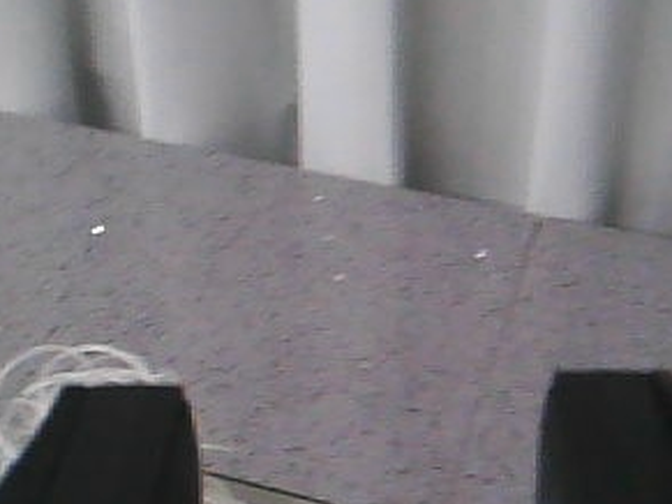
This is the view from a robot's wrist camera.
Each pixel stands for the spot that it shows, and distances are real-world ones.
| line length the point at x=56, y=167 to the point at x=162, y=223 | 10 centimeters. |
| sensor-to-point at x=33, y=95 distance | 79 centimeters. |
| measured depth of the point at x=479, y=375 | 59 centimeters. |
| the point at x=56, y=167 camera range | 73 centimeters. |
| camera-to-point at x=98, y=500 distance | 9 centimeters. |
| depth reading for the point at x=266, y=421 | 56 centimeters. |
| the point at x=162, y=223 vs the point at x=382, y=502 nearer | The point at x=382, y=502. |
